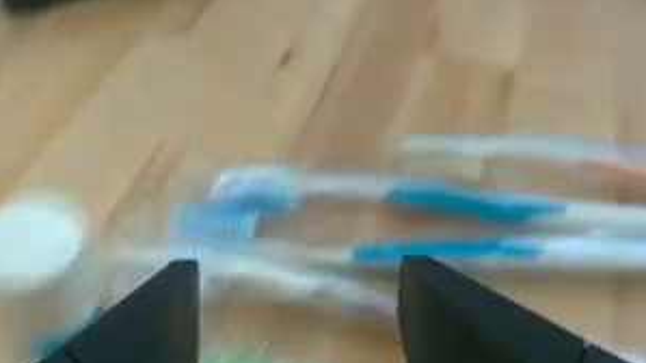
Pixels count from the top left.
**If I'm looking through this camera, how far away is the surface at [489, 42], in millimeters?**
347 millimeters

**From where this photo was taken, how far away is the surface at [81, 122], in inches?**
11.4 inches

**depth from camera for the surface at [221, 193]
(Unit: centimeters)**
25.7 centimeters

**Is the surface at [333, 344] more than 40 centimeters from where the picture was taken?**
nope

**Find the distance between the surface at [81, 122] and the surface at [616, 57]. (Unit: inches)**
9.8 inches

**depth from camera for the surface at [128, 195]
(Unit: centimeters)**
26.3 centimeters

